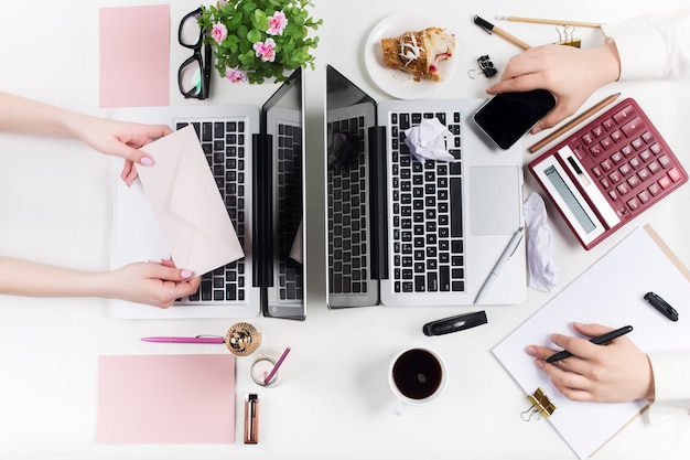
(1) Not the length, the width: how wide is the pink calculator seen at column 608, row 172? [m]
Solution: Width-wise, the pink calculator seen at column 608, row 172 comes in at 0.155 m.
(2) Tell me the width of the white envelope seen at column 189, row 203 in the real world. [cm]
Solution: Edge to edge, the white envelope seen at column 189, row 203 spans 9.9 cm.
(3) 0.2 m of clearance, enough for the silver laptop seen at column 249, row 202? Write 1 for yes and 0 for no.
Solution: 0
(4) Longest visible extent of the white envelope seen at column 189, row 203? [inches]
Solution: Tip to tip, the white envelope seen at column 189, row 203 measures about 8.1 in.
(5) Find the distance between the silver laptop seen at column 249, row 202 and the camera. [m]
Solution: From the viewpoint of this photo, the silver laptop seen at column 249, row 202 is 1.260 m away.
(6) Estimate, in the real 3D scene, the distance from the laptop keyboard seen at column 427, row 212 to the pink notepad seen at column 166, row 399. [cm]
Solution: A straight line from the laptop keyboard seen at column 427, row 212 to the pink notepad seen at column 166, row 399 would be 48.7 cm long.
